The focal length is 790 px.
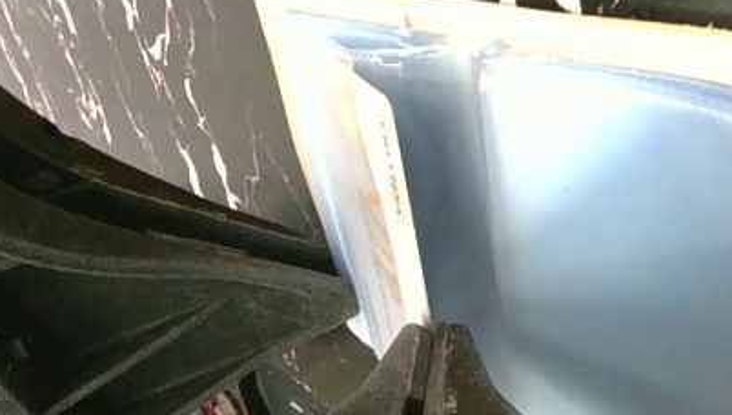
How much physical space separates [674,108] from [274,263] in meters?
0.121

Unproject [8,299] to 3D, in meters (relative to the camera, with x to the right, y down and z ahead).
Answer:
(-0.075, 0.020, 0.177)

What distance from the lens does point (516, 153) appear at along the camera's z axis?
12.5cm

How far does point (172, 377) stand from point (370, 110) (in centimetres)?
10.0

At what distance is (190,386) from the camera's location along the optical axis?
0.205 m

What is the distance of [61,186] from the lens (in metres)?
0.196

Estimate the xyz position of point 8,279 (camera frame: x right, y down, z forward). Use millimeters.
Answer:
(-74, 15, 175)

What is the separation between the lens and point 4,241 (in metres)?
0.158

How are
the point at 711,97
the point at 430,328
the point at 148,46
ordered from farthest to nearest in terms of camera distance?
the point at 148,46, the point at 430,328, the point at 711,97

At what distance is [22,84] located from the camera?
0.530 m

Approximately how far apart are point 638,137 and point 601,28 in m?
0.020

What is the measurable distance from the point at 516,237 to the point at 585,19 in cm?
3.8

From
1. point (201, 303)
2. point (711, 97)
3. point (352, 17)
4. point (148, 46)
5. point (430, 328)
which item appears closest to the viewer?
point (711, 97)

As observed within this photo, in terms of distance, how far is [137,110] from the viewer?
0.344 meters

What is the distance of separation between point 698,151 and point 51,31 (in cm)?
37.8

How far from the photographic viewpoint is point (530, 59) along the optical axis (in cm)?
11.7

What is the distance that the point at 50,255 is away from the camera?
0.538 ft

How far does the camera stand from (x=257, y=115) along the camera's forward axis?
0.796 ft

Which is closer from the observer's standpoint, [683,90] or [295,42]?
[683,90]

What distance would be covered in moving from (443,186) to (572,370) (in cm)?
4.0

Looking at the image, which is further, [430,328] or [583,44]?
[430,328]

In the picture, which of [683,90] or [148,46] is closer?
[683,90]

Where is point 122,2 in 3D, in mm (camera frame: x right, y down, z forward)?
(-86, -74, 304)
